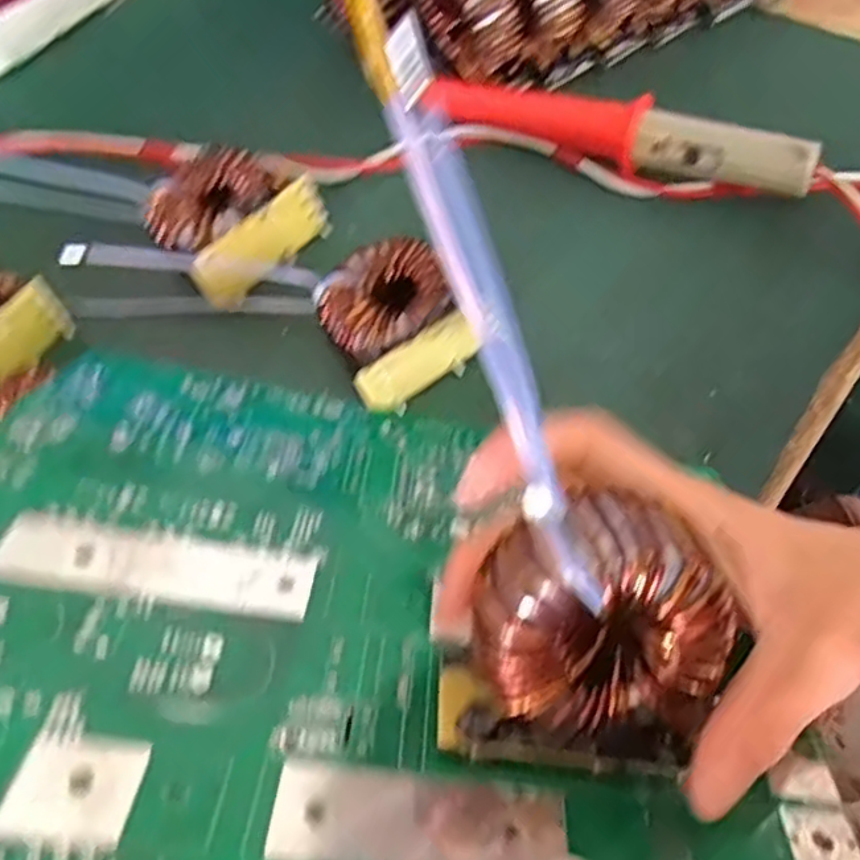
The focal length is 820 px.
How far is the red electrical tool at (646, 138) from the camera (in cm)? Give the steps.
Opposite edges: (436, 78), (814, 182)
True size across the line of sight ≈ 22.3 cm
Size in pixels = sqrt((814 - 436)^2 + (182 - 78)^2) = 392 px
Depth = focal length * true size / size in pixels = 820 * 22.3 / 392 = 46.6 cm
